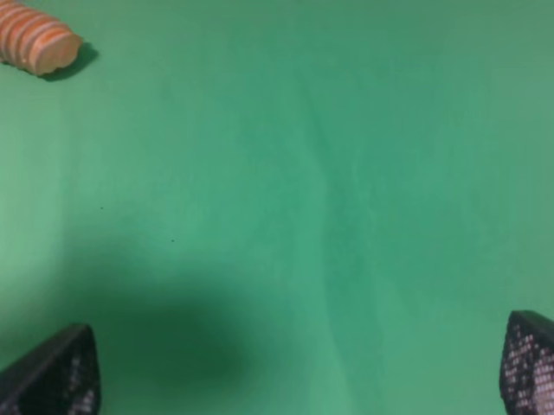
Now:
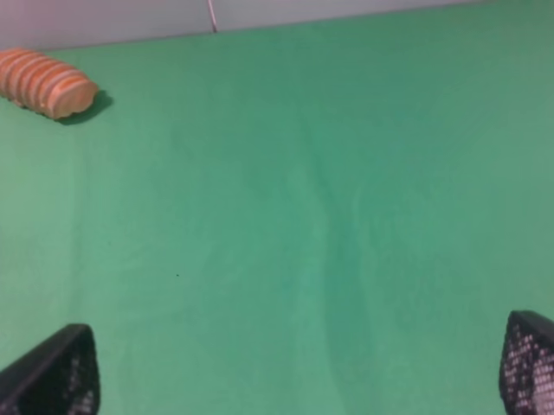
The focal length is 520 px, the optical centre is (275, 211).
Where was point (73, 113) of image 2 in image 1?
[56, 68]
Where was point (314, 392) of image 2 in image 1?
[317, 360]
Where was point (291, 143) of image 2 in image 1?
[288, 97]
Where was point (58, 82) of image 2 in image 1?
[39, 35]
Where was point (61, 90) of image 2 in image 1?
[42, 44]
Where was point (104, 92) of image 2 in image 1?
[89, 44]
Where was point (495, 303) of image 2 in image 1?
[502, 265]
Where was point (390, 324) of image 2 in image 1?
[394, 289]
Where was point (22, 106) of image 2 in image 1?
[3, 62]
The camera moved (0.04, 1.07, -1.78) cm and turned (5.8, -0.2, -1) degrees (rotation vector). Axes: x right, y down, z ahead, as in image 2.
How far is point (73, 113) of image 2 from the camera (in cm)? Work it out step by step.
Match in image 1: (56, 68)
Lens distortion: small
Corrected for the turn = (56, 68) rotated by (-5.8, 0.2, 1) degrees = (65, 120)
Shift in x = 65 - 73 = -8 px, too small to triangulate
Depth by eye ~ 54.4 cm
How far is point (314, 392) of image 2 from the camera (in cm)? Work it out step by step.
Match in image 1: (317, 360)
Lens distortion: small
Corrected for the turn = (317, 360) rotated by (-5.8, 0.2, 1) degrees = (317, 420)
Shift in y = 420 - 392 = 28 px
Pixels from centre = 420 - 211 = 209 px
Depth = (focal length * move down - pixels from centre * move ahead) / shift = (520 * 1.07 - 209 * (-1.78)) / 28 = (556.4 - (-372.02)) / 28 = 928.42 / 28 = 33.2 cm
